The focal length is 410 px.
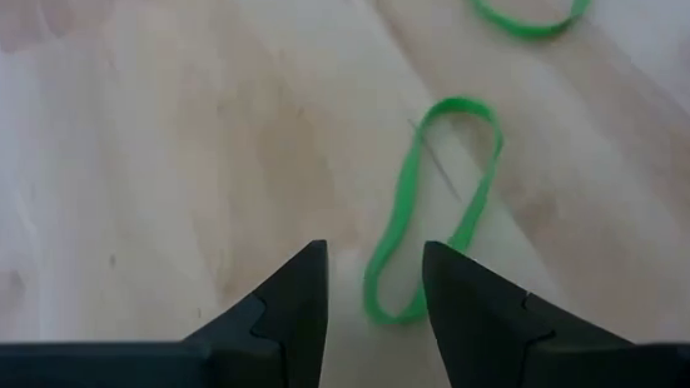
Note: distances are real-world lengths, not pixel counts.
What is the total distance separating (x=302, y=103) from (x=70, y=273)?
8.9 centimetres

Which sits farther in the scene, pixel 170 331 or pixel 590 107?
pixel 590 107

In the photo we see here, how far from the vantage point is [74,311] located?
115 millimetres

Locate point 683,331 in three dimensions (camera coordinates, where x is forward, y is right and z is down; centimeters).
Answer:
(11.3, 9.4, 3.8)

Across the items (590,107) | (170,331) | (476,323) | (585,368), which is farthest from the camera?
(590,107)

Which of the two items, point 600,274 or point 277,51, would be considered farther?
point 277,51

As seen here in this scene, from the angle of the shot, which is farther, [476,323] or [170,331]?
[170,331]

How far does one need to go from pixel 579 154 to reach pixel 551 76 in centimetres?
3.1

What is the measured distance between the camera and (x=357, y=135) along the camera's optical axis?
0.136 meters

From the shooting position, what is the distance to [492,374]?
0.226ft

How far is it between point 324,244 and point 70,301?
77 millimetres

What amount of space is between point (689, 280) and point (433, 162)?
0.081 metres

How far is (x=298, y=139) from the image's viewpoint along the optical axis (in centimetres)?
13.5

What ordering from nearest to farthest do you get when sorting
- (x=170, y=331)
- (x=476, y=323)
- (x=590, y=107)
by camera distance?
(x=476, y=323) < (x=170, y=331) < (x=590, y=107)

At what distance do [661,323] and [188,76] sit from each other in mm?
168

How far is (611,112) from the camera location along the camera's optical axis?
13.9 cm

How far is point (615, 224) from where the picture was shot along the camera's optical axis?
0.124 metres

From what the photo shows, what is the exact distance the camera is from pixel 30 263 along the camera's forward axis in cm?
12.0

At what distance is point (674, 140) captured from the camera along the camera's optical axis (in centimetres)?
13.5

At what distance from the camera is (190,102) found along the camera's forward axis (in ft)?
0.461

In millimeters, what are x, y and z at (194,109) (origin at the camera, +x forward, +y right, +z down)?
(139, -52, -29)

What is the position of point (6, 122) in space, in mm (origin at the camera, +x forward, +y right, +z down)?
(138, -118, -25)

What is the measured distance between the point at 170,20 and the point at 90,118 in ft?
0.159
